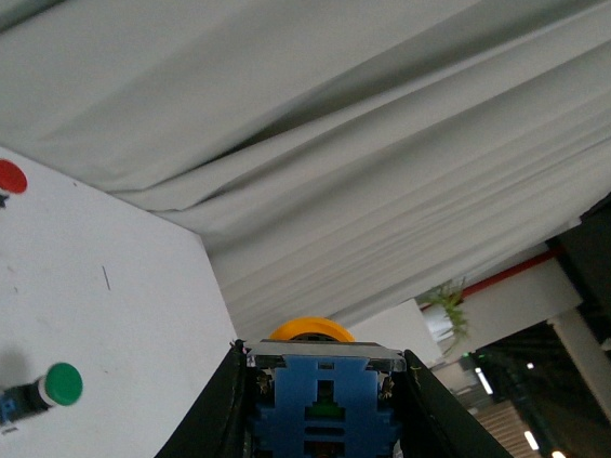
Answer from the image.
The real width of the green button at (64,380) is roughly 3.5 cm.
